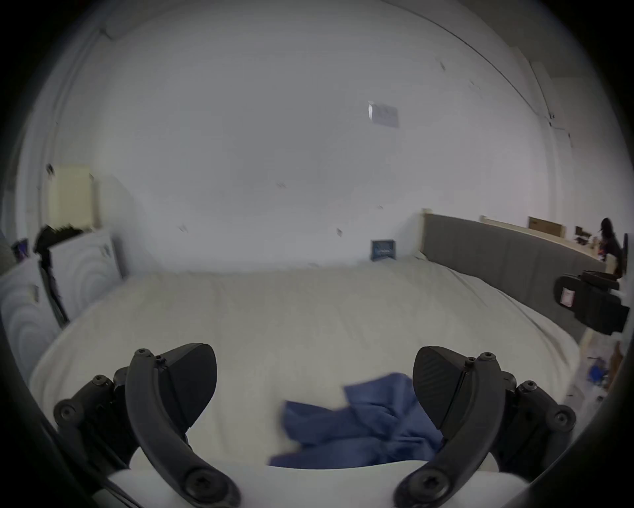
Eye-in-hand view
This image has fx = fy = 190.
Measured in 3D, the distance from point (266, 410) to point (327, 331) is 288 millimetres.
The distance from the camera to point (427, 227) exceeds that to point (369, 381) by 760 millimetres.
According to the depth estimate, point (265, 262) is 1115 millimetres from the camera.
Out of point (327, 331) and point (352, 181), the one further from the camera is point (352, 181).
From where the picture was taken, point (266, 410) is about 275 millimetres away.
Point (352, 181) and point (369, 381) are 1035 millimetres apart.
